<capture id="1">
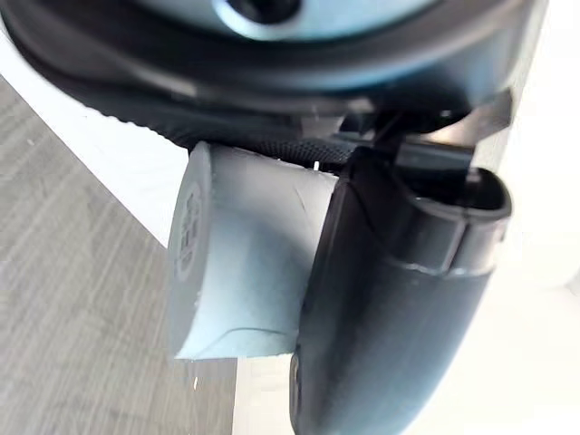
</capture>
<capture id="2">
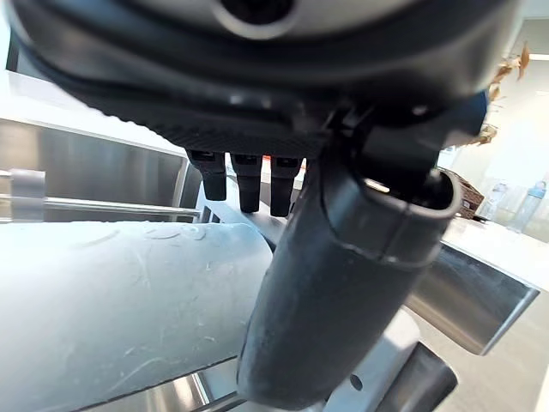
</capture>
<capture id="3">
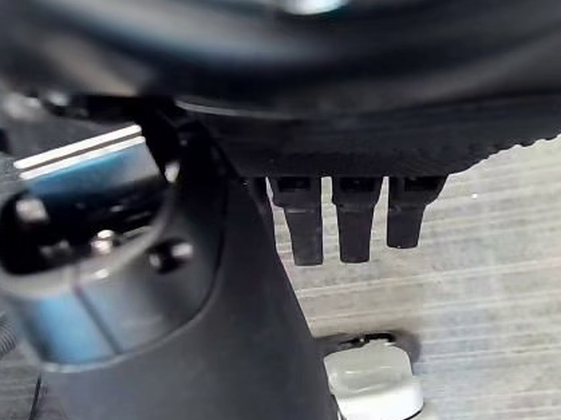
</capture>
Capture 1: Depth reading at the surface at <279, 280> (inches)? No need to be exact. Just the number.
3
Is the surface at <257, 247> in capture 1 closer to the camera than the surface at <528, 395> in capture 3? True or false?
True.
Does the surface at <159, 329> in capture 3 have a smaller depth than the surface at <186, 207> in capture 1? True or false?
True.
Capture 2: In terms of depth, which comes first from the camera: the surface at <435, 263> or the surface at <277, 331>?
surface at <277, 331>
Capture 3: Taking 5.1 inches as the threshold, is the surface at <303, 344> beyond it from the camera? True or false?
False.
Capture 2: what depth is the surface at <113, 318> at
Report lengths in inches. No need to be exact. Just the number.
3
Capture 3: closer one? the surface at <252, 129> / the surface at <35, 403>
surface at <252, 129>
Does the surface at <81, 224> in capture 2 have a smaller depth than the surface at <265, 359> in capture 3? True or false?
False.
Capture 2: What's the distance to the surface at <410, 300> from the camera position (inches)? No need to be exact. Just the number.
5
